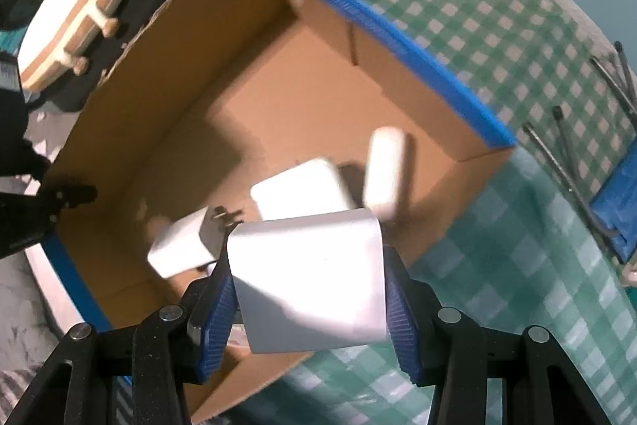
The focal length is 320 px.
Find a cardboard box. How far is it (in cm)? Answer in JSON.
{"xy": [271, 108], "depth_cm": 28.2}
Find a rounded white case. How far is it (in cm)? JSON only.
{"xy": [386, 170], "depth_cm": 22.7}
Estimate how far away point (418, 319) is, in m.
0.073
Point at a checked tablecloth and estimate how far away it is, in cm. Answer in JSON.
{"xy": [502, 21], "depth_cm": 56.5}
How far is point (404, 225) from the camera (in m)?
0.236
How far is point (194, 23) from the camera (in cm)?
21.5
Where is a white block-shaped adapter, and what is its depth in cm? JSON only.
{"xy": [310, 284], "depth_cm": 9.7}
